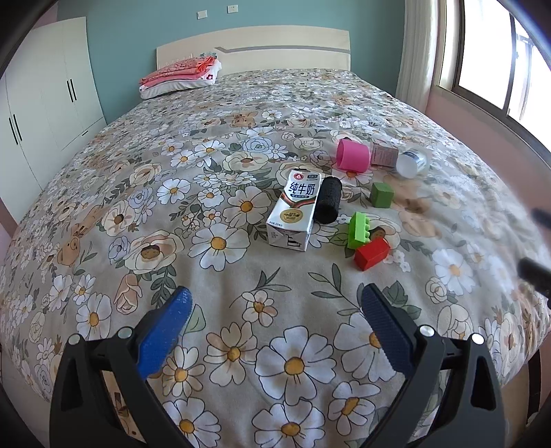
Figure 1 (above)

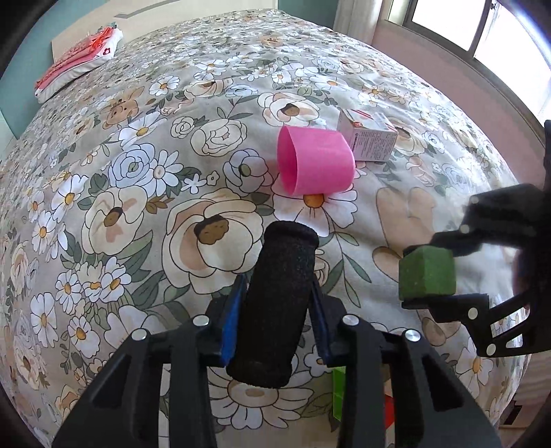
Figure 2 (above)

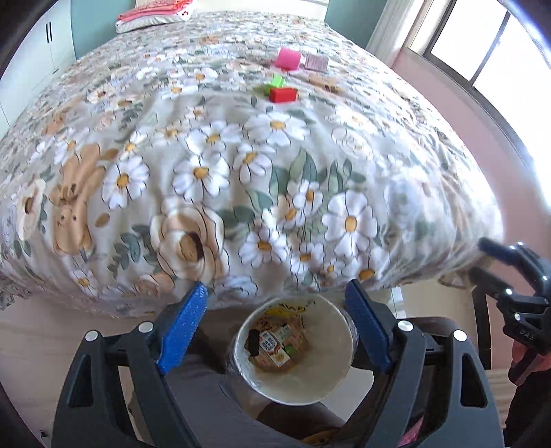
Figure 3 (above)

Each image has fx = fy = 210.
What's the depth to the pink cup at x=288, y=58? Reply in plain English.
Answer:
Approximately 37cm.
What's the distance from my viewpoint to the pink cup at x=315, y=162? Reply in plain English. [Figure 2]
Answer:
I'd estimate 16cm.
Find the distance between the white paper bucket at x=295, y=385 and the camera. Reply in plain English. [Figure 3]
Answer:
Looks like 42cm.
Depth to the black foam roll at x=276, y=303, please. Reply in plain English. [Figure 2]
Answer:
It's about 9cm away.
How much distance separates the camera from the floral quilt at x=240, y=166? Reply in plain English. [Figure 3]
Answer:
21cm.
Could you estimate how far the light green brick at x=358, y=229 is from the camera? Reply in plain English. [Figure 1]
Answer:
The depth is 24cm.
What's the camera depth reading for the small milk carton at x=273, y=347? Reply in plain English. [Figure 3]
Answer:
It's about 57cm away.
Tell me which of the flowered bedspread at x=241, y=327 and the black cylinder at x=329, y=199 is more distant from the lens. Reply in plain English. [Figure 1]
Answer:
I'd go with the black cylinder.
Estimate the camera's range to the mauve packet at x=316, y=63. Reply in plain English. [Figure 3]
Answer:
The depth is 41cm.
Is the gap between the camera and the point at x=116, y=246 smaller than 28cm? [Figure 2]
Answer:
Yes.
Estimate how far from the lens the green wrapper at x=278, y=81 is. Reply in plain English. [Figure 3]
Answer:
About 30cm.
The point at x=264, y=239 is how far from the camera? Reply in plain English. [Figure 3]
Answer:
Depth: 21cm.
